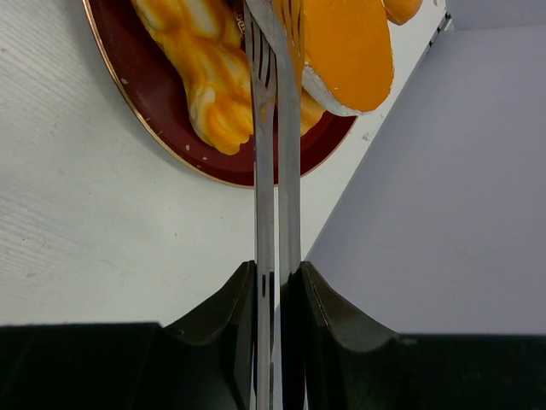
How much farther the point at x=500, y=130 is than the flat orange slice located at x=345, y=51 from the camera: 8.1 in.
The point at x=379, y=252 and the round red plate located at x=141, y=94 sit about 13.2 in from each other.
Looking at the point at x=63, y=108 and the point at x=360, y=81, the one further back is the point at x=360, y=81.
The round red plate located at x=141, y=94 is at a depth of 9.0 in.
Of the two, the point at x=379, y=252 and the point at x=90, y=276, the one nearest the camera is the point at x=90, y=276.
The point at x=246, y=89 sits 10.2 in from the camera.
